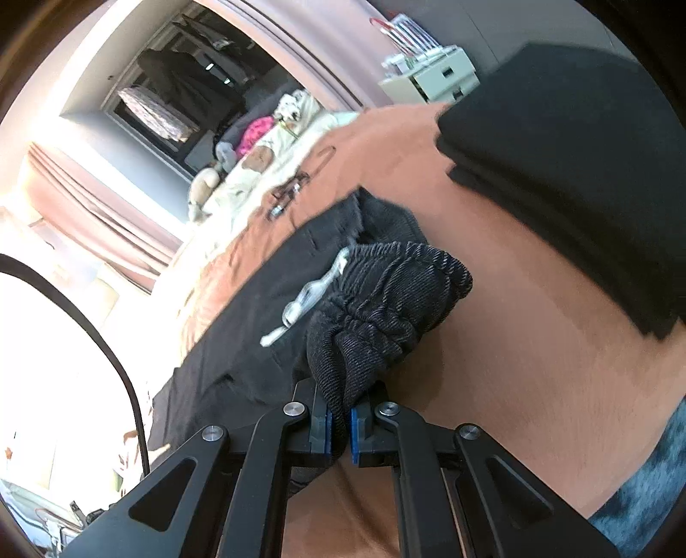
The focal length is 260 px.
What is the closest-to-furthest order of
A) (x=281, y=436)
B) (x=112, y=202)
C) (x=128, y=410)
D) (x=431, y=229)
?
(x=281, y=436), (x=431, y=229), (x=128, y=410), (x=112, y=202)

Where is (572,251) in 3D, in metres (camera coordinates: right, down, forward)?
(0.158, -0.029, 0.136)

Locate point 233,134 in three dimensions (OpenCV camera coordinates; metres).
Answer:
(-0.661, -0.979, 1.395)

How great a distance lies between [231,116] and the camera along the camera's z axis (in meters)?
1.470

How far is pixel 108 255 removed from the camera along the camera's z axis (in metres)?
1.256

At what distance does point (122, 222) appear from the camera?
117.9 centimetres

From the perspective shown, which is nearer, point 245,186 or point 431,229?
point 431,229

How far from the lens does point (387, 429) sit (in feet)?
0.254

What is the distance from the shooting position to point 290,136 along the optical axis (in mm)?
1320

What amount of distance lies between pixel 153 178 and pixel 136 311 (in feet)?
2.857

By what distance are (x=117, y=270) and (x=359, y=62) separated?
6.202 feet

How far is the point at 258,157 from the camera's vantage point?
4.327ft

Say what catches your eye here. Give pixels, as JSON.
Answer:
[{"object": "gathered waistband", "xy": [395, 300]}]

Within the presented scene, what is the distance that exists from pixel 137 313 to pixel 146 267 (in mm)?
288

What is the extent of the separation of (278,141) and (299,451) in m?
1.544

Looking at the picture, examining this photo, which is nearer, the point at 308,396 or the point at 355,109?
the point at 308,396

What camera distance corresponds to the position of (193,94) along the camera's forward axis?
123.3cm

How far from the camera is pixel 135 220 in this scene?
1238mm
